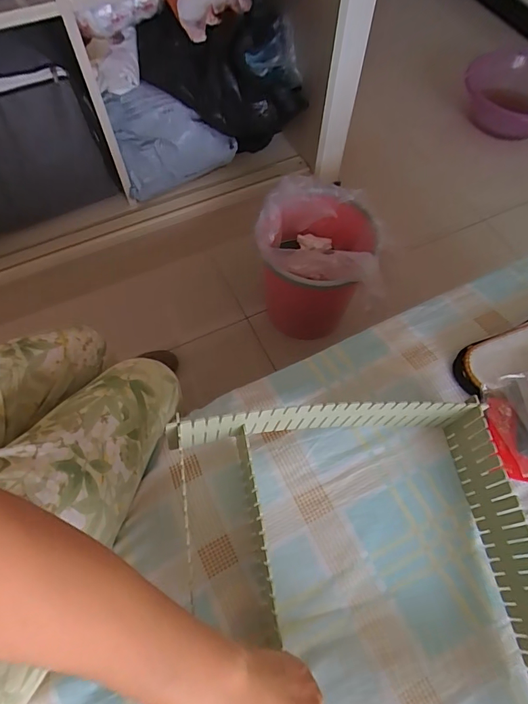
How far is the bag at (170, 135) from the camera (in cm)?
103.2
